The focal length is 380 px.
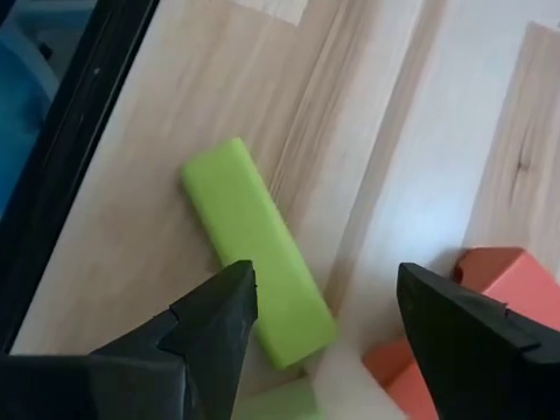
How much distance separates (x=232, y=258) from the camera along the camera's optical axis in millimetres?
123

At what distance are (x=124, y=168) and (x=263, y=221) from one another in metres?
0.057

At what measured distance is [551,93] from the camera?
145mm

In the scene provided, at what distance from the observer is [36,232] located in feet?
0.449

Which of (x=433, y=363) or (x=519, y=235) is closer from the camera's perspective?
(x=433, y=363)

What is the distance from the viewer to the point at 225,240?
123 mm

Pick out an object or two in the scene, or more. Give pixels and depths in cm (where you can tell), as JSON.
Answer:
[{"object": "orange-red block", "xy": [519, 286], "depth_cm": 10.8}, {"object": "lime green bar", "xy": [258, 267]}]

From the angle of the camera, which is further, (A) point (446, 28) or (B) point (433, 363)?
(A) point (446, 28)

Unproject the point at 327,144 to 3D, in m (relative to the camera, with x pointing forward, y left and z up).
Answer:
(0.142, -0.018, 0.025)

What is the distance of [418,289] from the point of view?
0.293ft

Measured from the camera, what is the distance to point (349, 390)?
133 mm

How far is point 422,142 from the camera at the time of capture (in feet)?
0.467

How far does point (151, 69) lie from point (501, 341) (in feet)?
0.461

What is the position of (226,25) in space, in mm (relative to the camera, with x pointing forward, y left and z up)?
(146, 20, 71)

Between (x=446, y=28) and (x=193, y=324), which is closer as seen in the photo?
(x=193, y=324)

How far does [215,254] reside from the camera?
13.7cm

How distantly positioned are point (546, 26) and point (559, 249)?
90 millimetres

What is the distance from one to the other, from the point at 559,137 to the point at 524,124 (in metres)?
0.015
